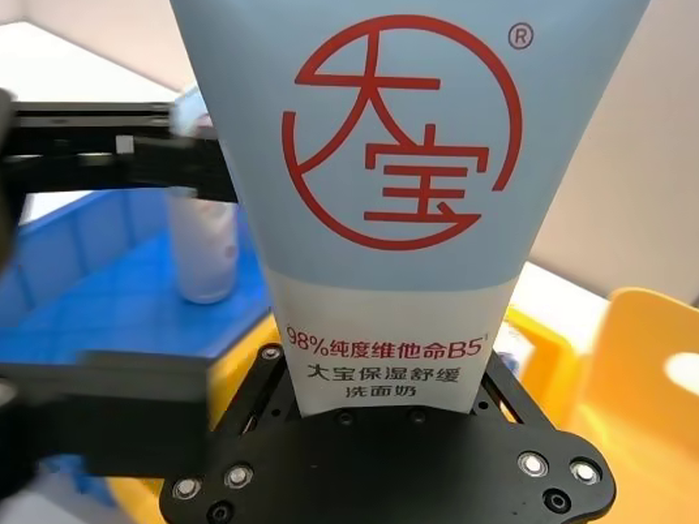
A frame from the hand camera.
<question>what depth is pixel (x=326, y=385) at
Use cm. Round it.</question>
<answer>Roughly 12 centimetres.</answer>
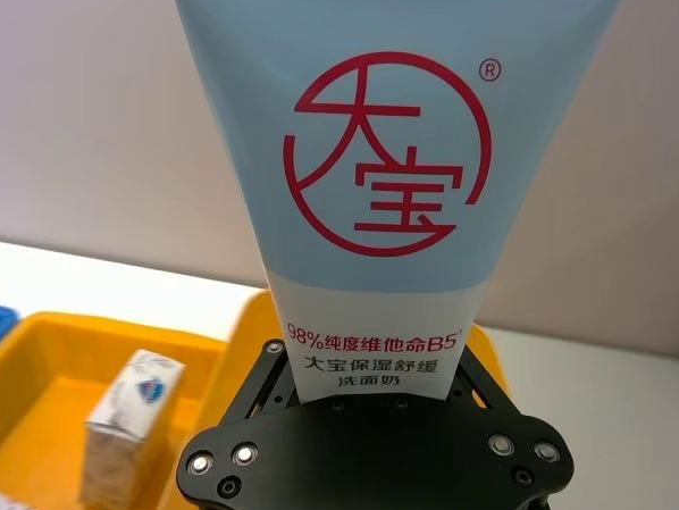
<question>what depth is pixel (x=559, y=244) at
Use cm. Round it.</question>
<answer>Roughly 42 centimetres.</answer>
